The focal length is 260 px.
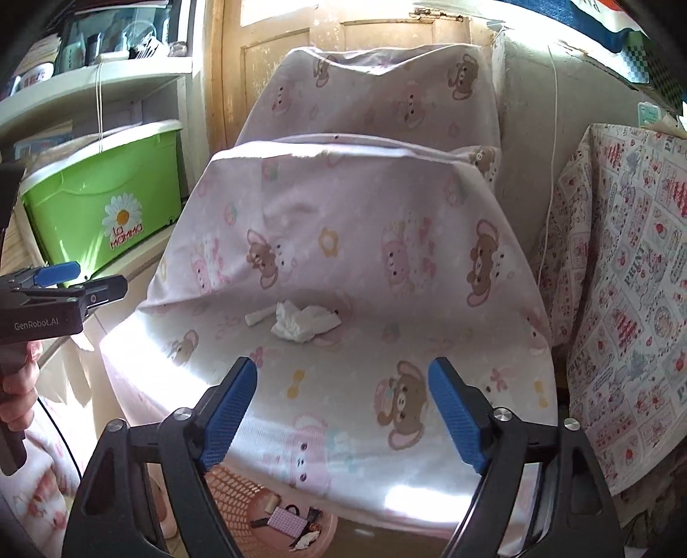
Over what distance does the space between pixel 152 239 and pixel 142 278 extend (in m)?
0.105

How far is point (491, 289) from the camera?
0.893 feet

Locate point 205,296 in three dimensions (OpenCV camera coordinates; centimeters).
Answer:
(-20.9, 1.0, 36.4)

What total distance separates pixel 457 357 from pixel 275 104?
511 mm

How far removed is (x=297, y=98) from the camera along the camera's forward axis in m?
0.395

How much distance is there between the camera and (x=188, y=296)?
0.335 metres

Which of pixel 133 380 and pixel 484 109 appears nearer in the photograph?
pixel 133 380

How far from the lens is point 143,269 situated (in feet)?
1.551

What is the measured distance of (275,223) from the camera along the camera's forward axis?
286 mm

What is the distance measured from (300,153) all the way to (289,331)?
0.649 feet

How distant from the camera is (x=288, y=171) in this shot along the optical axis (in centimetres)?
25.9

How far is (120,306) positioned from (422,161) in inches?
24.23

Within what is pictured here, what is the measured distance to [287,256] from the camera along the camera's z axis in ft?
1.035

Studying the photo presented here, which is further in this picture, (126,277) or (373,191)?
(126,277)

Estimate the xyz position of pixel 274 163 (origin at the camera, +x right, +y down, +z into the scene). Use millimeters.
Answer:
(-76, -140, 262)

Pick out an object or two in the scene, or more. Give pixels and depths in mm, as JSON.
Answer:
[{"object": "pink basket", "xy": [223, 494], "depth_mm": 347}, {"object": "covered seat", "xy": [343, 386], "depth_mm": 248}]

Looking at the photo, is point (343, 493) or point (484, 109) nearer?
point (343, 493)

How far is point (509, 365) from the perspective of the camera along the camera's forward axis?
0.253m
